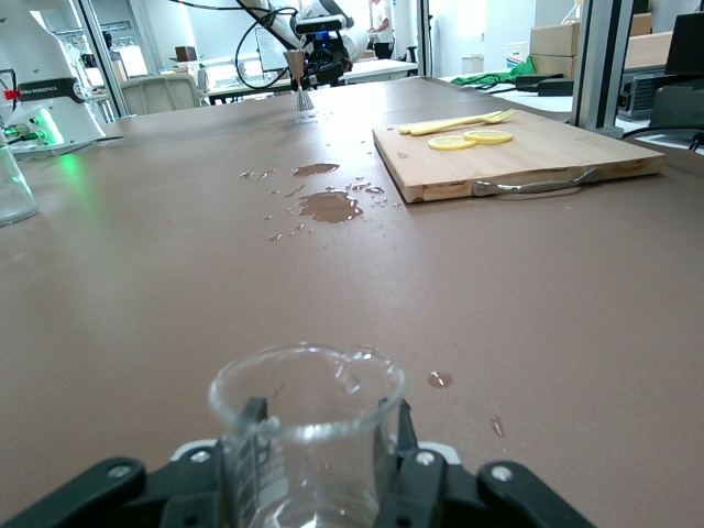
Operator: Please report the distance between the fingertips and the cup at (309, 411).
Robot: 0.3 in
